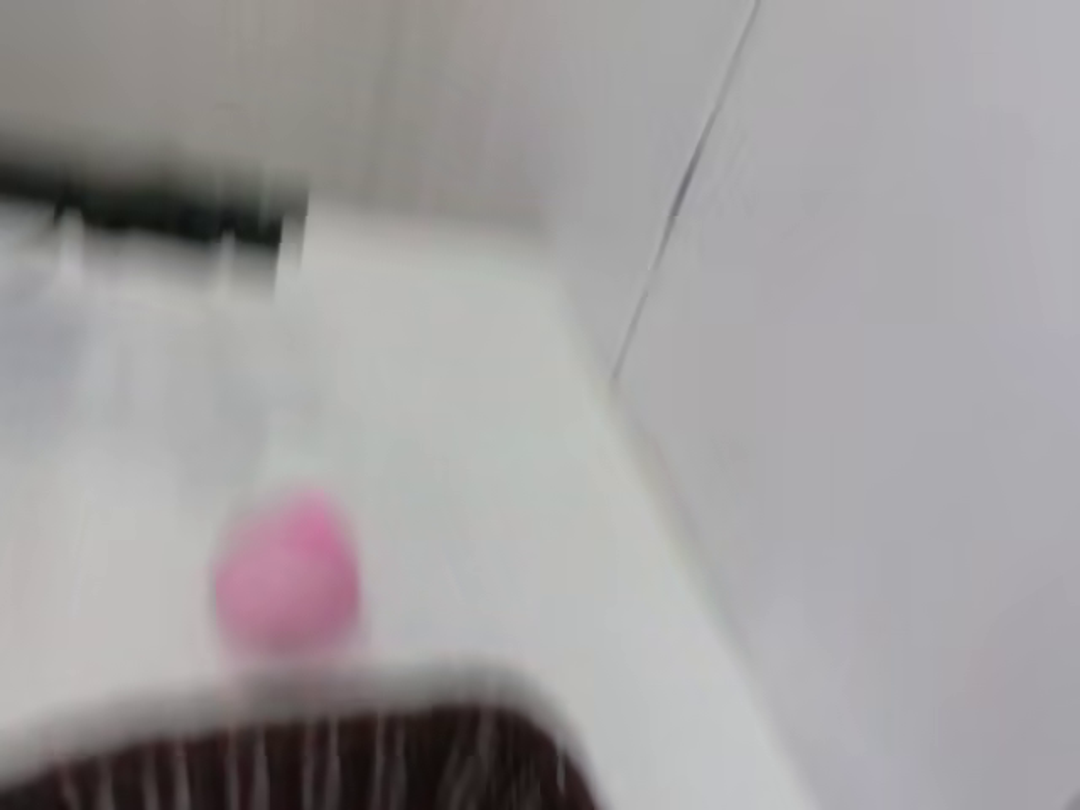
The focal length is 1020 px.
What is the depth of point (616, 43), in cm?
69.8
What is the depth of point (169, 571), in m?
0.493
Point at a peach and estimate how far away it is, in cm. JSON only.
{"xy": [289, 576], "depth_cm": 46.6}
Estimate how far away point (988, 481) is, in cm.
41.4
